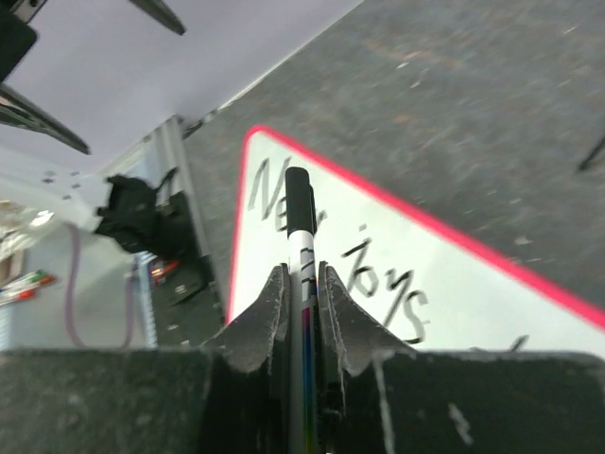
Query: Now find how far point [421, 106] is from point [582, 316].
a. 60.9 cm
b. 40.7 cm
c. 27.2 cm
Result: b
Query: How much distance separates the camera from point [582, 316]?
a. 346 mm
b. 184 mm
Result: b
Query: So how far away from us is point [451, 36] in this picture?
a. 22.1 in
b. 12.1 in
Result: a
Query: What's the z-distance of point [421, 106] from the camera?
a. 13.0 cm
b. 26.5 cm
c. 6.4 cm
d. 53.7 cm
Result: d
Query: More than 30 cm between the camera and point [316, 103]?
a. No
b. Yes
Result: b
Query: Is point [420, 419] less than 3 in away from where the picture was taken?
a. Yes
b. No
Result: a
